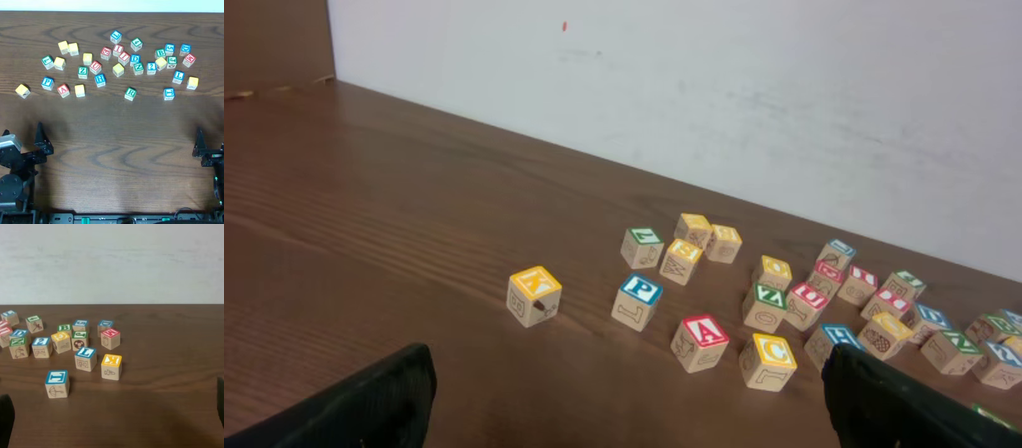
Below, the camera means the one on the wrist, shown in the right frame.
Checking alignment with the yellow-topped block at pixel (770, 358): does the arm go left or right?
right
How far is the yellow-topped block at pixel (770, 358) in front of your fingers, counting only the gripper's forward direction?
about 6.2 inches
